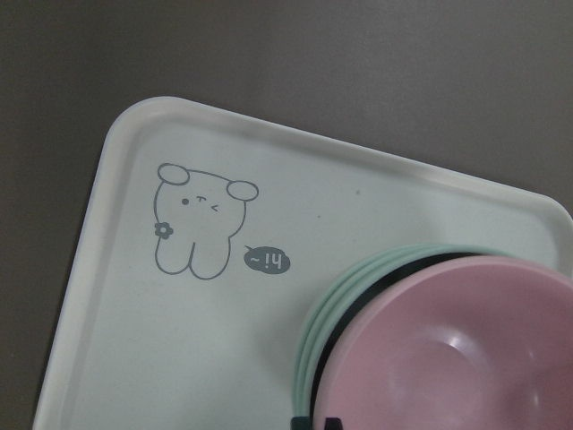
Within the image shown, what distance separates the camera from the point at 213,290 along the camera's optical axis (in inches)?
9.56

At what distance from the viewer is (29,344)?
0.225 m

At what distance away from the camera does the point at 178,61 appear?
24.6cm

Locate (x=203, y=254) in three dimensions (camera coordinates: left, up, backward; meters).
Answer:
(0.048, -0.022, -0.243)

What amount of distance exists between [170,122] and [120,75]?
0.129 ft

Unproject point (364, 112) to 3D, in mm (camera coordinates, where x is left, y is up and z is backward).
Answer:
(-50, 67, -266)

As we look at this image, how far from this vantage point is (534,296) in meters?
0.190

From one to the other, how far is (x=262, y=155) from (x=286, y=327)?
10.4 cm

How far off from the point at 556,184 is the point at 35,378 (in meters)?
0.352

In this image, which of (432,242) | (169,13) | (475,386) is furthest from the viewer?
(432,242)

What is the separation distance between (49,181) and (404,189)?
21.0 centimetres

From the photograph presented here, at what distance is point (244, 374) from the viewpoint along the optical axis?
0.800ft

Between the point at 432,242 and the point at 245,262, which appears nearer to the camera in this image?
the point at 245,262

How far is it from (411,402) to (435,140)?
0.532 ft

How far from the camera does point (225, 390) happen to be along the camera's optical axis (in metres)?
0.241

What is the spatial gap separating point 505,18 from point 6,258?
1.157 feet

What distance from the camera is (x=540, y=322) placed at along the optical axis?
0.644 ft

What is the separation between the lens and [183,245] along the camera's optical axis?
241 millimetres

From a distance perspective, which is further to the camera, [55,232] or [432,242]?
[432,242]

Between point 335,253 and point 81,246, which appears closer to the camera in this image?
point 81,246

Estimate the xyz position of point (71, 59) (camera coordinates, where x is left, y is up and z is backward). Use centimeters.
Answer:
(12.2, 9.0, -23.6)

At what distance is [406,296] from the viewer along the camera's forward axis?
19.7 cm

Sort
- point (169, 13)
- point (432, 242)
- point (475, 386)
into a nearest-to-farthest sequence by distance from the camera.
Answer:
point (475, 386) → point (169, 13) → point (432, 242)
